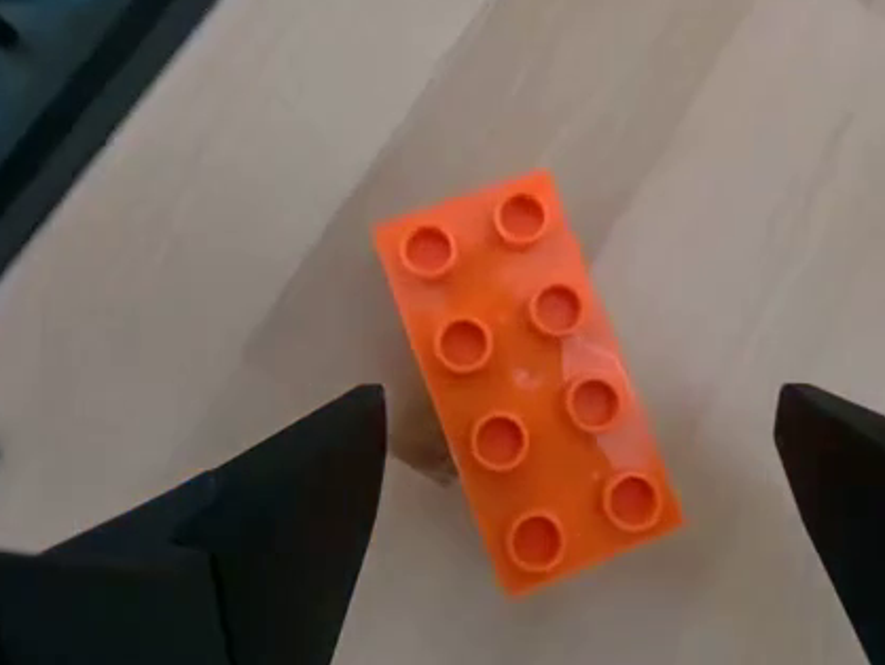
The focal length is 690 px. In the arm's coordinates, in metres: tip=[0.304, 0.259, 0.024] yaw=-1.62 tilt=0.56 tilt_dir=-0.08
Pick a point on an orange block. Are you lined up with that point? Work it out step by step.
Orange block: pixel (570, 498)
Going straight down, the gripper lands at: (582, 412)
Gap right in the image ≈ -0.002 m
Gap up in the image ≈ -0.013 m
Image right, in the arm's axes = (cos(yaw), sin(yaw)) = (cos(-1.62), sin(-1.62)) = (-0.049, -0.999)
Image up, in the arm's axes = (-sin(yaw), cos(yaw)) = (0.999, -0.049)
Move = gap right · image right + gap up · image up = -0.002 · (-0.049, -0.999) + (-0.013) · (0.999, -0.049) = (-0.013, 0.003) m
Target = tip + move = (0.304, 0.259) + (-0.013, 0.003) = (0.291, 0.262) m
Distance to move = √((-0.013)² + 0.003²) = 0.013 m
Lined up (within 0.02 m)? 0.013 < 0.02, so yes
